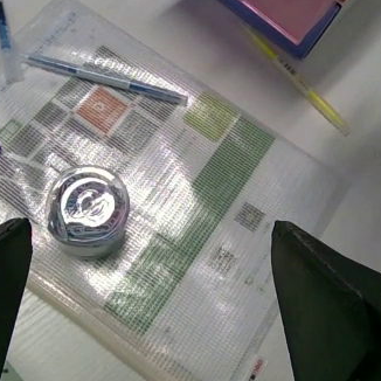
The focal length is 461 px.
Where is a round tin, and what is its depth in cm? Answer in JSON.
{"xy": [89, 208], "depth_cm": 32.5}
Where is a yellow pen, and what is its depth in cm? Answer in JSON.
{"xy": [297, 83], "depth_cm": 44.5}
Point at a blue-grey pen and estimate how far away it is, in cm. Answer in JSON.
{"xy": [106, 77], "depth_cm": 40.6}
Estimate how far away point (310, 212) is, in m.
0.40
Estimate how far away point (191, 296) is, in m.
0.36
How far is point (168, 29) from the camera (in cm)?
44.9
